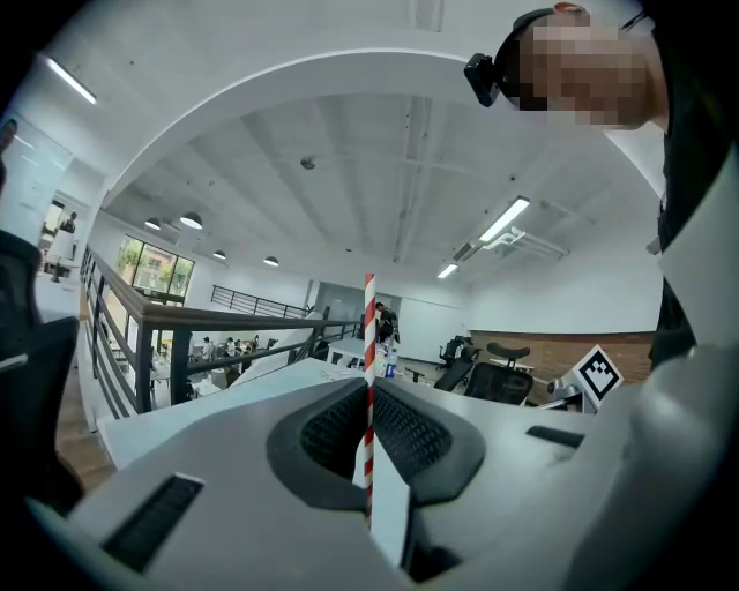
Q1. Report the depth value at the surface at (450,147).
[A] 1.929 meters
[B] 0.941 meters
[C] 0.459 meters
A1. A

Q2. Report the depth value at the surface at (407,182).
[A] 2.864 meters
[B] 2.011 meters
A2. A

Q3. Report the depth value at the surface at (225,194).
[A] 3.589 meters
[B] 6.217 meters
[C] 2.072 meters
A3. A

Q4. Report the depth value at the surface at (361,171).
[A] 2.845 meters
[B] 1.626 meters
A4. A

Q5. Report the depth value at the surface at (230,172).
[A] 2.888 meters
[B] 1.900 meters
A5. A

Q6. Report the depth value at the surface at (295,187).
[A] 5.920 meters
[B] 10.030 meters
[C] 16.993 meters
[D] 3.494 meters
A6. D

